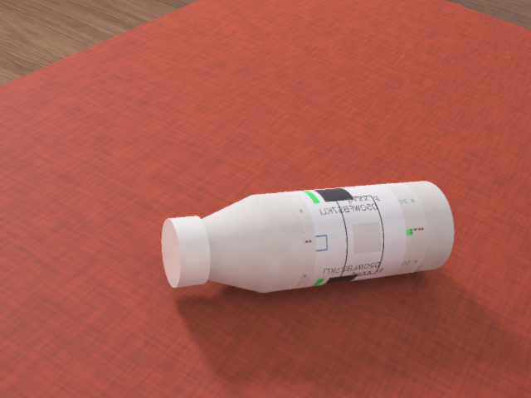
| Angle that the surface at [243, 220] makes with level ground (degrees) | 22 degrees |
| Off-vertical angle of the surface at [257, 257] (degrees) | 24 degrees |
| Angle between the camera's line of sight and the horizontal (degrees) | 35 degrees |
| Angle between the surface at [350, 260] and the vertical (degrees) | 9 degrees |
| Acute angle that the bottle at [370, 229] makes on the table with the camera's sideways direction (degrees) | 21 degrees |
